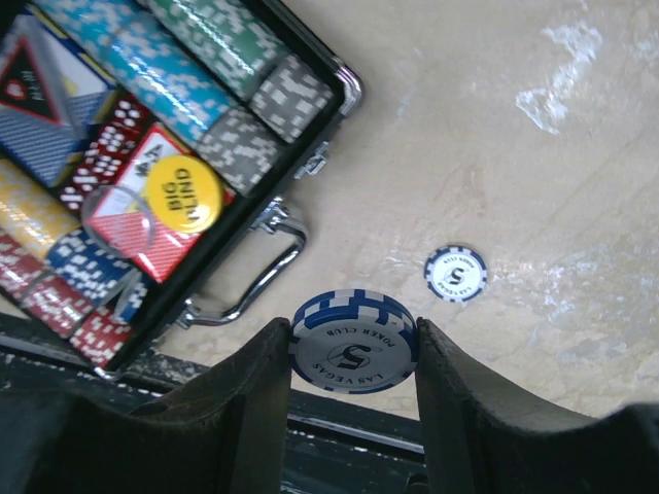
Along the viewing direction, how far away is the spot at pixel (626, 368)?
Approx. 29.7 centimetres.
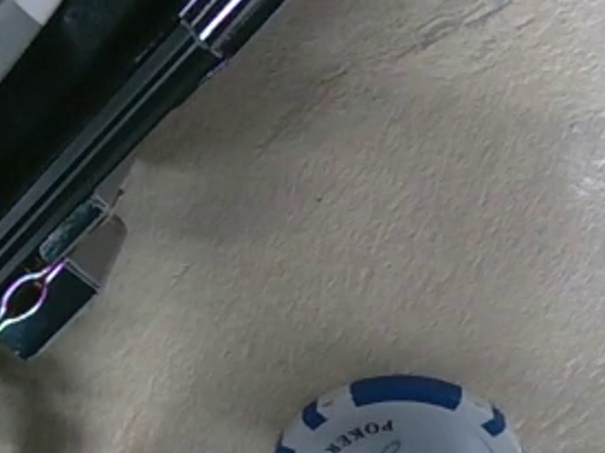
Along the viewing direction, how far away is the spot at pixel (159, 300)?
Approx. 13.6 centimetres.
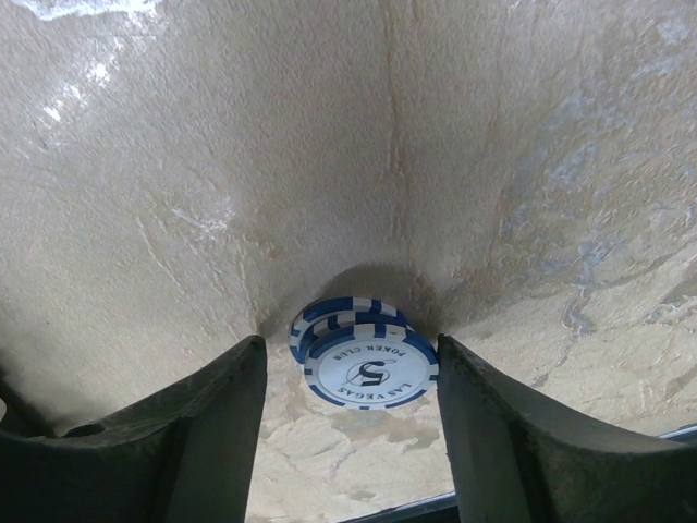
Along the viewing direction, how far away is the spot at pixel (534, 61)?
Approx. 9.5 centimetres.
